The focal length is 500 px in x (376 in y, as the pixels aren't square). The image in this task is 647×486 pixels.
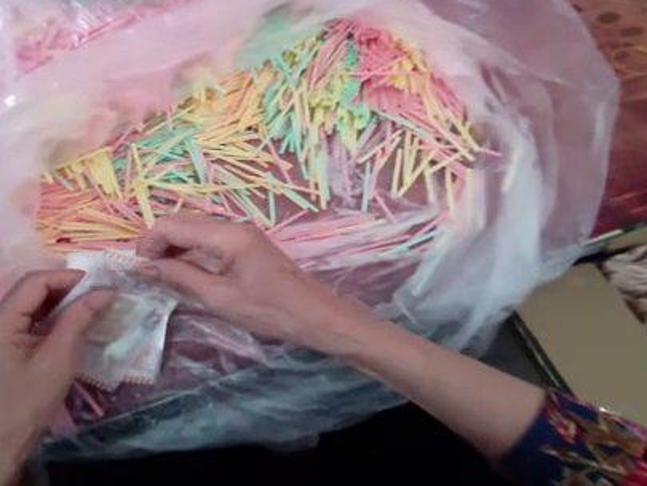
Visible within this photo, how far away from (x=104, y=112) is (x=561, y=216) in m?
0.376

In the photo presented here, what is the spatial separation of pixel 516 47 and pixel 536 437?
0.354m

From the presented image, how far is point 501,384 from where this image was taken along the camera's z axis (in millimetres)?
322

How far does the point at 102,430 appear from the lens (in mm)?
363

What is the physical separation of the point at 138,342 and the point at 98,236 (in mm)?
111

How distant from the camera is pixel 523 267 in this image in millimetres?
437

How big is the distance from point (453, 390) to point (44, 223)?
311 mm

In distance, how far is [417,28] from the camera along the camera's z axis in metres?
0.444

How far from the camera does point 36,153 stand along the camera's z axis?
0.996 ft

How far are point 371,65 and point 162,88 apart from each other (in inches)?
7.83

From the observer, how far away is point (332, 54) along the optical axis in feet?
1.454

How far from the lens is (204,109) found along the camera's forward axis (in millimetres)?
426

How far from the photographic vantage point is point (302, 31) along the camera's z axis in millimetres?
425

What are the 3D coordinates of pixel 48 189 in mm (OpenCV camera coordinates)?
(-228, -53, 378)

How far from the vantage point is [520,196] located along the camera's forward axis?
451mm

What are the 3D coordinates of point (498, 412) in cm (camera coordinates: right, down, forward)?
(8.1, 10.7, 31.6)

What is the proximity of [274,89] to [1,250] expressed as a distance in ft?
0.970

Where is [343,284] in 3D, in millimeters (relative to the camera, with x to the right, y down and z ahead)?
(11, 40, 424)
